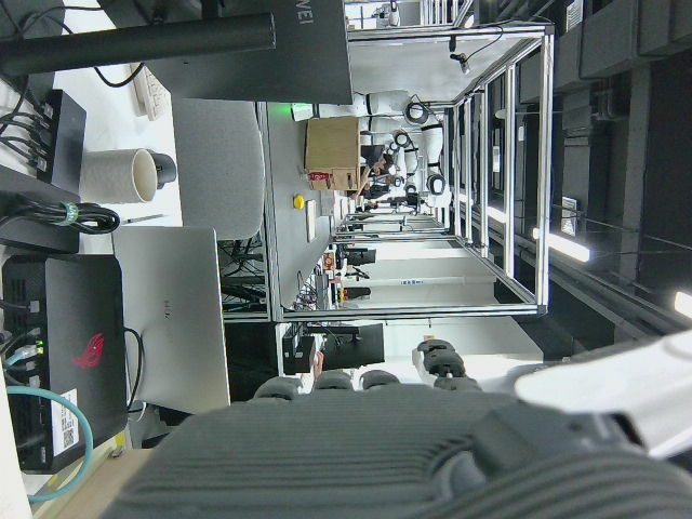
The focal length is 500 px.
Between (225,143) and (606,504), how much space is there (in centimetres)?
118.8

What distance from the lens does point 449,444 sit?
3.57 inches

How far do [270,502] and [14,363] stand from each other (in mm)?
677

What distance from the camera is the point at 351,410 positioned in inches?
4.00

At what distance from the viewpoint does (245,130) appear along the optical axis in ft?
3.80

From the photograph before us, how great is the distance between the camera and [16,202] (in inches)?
23.03

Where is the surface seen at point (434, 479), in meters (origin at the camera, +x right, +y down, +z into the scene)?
(0.014, 0.036, 0.083)

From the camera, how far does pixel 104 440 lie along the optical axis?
749mm

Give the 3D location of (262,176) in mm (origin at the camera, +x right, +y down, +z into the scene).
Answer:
(-202, -205, 1191)

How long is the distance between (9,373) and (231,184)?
0.68 metres

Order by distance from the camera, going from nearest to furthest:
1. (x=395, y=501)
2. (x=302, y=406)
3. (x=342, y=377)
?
(x=395, y=501)
(x=302, y=406)
(x=342, y=377)

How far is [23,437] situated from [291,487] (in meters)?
0.68

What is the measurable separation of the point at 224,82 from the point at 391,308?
1483 millimetres

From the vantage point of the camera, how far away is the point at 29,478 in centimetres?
64.2

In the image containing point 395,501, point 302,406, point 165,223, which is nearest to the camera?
point 395,501

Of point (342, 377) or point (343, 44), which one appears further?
point (343, 44)

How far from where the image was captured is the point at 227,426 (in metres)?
0.10

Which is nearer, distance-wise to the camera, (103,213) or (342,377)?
(342,377)

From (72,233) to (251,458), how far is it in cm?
76.7

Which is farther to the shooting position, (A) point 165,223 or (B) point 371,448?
(A) point 165,223

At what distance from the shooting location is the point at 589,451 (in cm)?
7.8

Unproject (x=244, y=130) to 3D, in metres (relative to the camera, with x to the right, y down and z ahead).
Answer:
(-0.237, -0.307, 1.159)

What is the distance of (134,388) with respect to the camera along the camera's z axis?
0.90m
